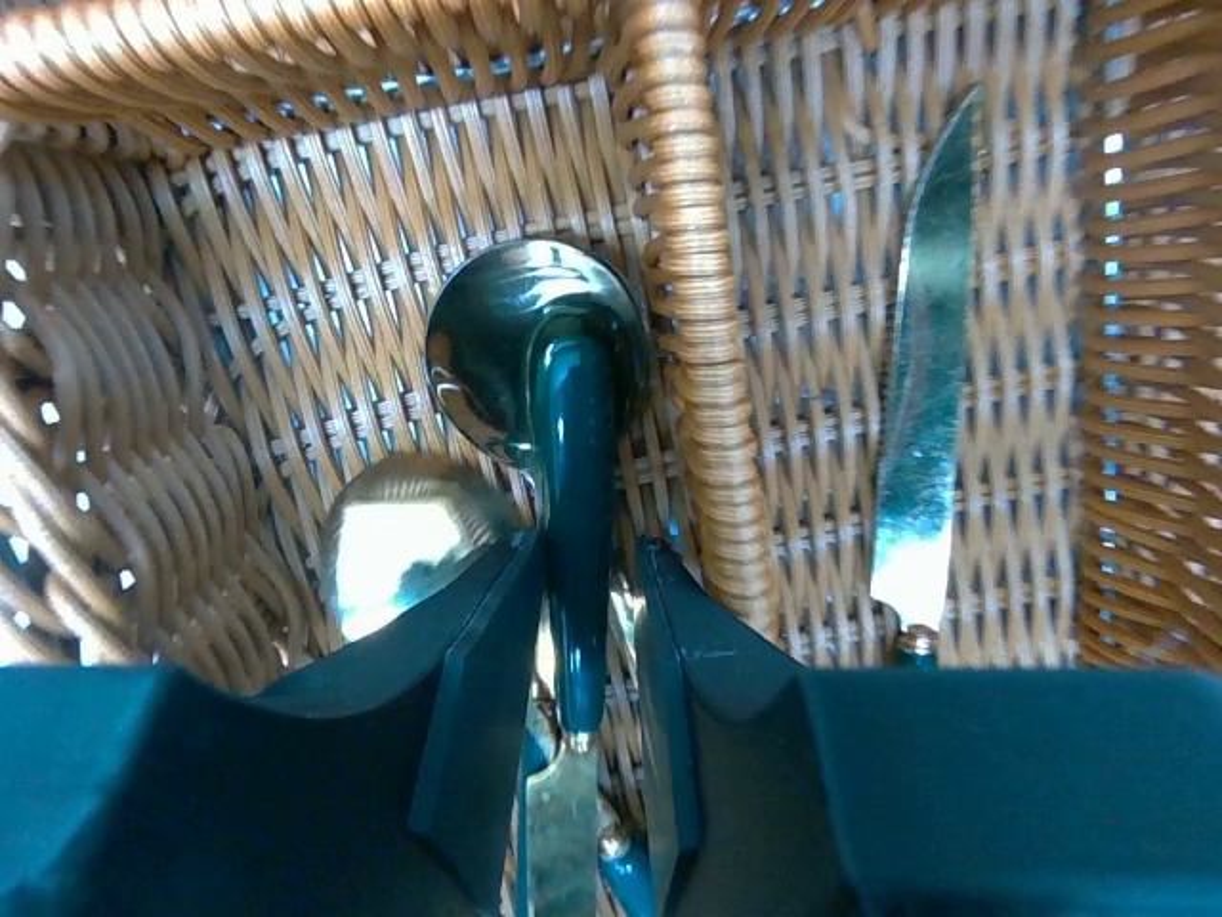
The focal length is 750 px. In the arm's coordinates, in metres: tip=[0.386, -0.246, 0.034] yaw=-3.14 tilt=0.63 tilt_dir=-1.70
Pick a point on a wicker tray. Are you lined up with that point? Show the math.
Wicker tray: pixel (249, 190)
Spot straight below the gripper: (580, 549)
Gap right in the image ≈ -0.060 m
Gap up in the image ≈ 0.067 m
Image right, in the arm's axes = (cos(yaw), sin(yaw)) = (cos(-3.14), sin(-3.14)) = (-1.000, -0.002)
Image up, in the arm's axes = (-sin(yaw), cos(yaw)) = (0.002, -1.000)
Move = gap right · image right + gap up · image up = -0.060 · (-1.000, -0.002) + 0.067 · (0.002, -1.000) = (0.060, -0.067) m
Goal = tip + move = (0.386, -0.246) + (0.060, -0.067) = (0.446, -0.313) m
Distance to move = √(0.060² + (-0.067)²) = 0.090 m
Lined up (within 0.02 m)? 0.090 ≥ 0.02, so no
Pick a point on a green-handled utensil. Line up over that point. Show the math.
Green-handled utensil: pixel (909, 572)
Spot straight below the gripper: (580, 549)
Gap right in the image ≈ 0.073 m
Gap up in the image ≈ -0.011 m
Image right, in the arm's axes = (cos(yaw), sin(yaw)) = (cos(-3.14), sin(-3.14)) = (-1.000, -0.002)
Image up, in the arm's axes = (-sin(yaw), cos(yaw)) = (0.002, -1.000)
Move = gap right · image right + gap up · image up = 0.073 · (-1.000, -0.002) + (-0.011) · (0.002, -1.000) = (-0.073, 0.011) m
Goal = tip + move = (0.386, -0.246) + (-0.073, 0.011) = (0.313, -0.235) m
Distance to move = √((-0.073)² + 0.011²) = 0.074 m
Lined up before the move (within 0.02 m)? 0.074 ≥ 0.02, so no
